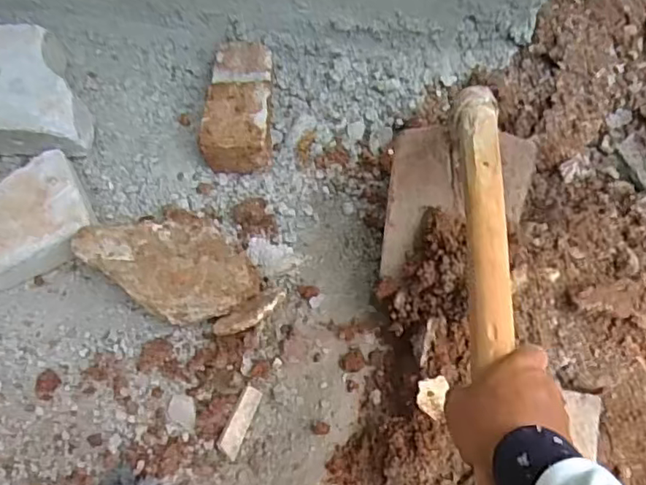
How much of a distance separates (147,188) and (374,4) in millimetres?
437

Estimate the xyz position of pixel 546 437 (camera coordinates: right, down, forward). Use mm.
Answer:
(141, 123, 368)

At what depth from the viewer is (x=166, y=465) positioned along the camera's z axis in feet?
2.41

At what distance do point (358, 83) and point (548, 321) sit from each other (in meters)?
0.47

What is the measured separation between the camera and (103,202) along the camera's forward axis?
2.844 feet

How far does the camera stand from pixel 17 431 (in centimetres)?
75.2

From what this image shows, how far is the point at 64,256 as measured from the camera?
79.8cm

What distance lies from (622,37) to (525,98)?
19.4 centimetres

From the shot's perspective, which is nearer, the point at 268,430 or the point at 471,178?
the point at 471,178

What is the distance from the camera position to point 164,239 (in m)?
0.75

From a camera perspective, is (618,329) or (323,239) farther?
(323,239)

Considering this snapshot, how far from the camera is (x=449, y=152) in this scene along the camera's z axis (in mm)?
719

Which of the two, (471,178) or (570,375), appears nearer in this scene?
(471,178)

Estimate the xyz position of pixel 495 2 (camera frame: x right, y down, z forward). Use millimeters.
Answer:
(249, -345, 837)

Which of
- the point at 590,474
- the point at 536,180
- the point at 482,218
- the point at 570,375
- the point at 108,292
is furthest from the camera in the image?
the point at 536,180

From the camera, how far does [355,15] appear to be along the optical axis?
2.877 feet

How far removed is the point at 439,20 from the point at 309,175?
0.30 metres

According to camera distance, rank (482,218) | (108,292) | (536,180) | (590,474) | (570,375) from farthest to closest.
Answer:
1. (536,180)
2. (108,292)
3. (570,375)
4. (482,218)
5. (590,474)

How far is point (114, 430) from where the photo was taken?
2.467 feet

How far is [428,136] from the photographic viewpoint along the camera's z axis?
0.71 meters

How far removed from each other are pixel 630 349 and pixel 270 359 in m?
0.46

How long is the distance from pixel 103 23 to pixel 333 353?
631 millimetres

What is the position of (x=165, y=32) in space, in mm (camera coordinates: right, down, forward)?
(-253, -336, 923)
